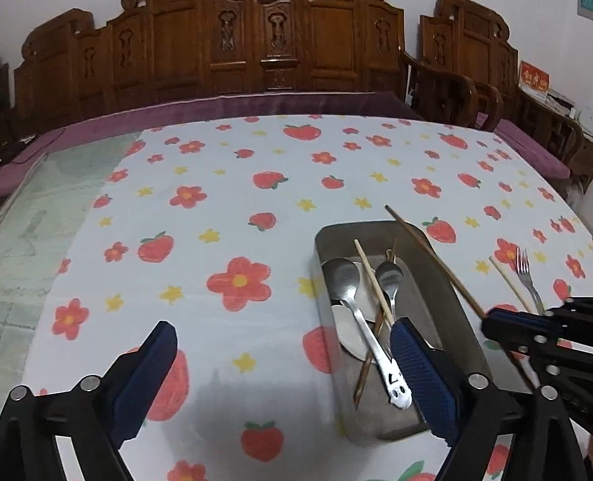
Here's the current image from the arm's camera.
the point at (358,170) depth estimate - 47.3 centimeters.
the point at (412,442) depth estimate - 18.6 centimeters.
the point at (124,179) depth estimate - 44.7 centimeters.
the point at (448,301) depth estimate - 24.5 centimeters.
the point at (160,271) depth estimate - 30.9 centimeters.
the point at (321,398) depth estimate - 21.9 centimeters.
